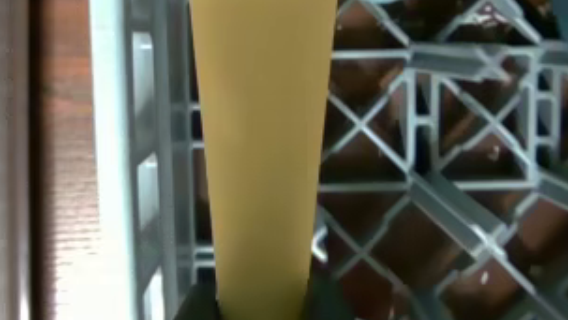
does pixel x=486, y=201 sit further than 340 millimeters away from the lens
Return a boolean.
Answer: false
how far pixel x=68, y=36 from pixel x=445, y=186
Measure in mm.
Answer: 170 millimeters
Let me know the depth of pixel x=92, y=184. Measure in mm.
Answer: 268 millimeters
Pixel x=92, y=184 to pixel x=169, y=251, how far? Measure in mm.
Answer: 71 millimeters
